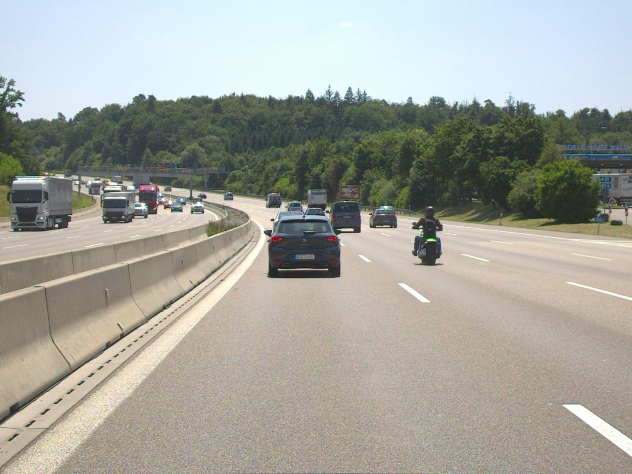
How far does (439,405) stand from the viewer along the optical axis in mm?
10735

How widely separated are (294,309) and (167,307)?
2148 millimetres

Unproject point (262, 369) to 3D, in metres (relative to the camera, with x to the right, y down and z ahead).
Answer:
(-0.51, 1.26, 12.97)

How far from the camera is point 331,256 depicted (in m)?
29.7

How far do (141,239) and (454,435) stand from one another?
24.5 metres

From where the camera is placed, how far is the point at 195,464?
8.11 m

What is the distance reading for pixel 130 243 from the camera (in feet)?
101

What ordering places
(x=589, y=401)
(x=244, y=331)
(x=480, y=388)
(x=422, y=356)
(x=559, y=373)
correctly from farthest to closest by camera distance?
1. (x=244, y=331)
2. (x=422, y=356)
3. (x=559, y=373)
4. (x=480, y=388)
5. (x=589, y=401)

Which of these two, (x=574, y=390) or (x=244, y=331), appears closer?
(x=574, y=390)

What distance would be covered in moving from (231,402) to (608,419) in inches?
115

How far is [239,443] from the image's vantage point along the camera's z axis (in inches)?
346

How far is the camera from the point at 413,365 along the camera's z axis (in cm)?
1339

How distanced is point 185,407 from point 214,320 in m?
8.01

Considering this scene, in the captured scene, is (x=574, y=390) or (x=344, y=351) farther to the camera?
(x=344, y=351)

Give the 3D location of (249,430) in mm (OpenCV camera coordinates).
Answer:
(-458, 1331, 9365)

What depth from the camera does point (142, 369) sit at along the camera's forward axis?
13.0 metres

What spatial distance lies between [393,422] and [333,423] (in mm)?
468

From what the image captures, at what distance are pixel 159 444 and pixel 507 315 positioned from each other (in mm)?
11290

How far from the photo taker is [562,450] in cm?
867

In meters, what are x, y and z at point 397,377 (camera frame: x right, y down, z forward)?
(0.75, 1.27, 12.35)

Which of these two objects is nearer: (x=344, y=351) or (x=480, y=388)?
(x=480, y=388)

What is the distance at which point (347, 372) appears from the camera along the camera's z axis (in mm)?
12762

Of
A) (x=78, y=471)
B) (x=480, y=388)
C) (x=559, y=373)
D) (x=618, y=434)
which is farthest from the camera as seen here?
(x=559, y=373)
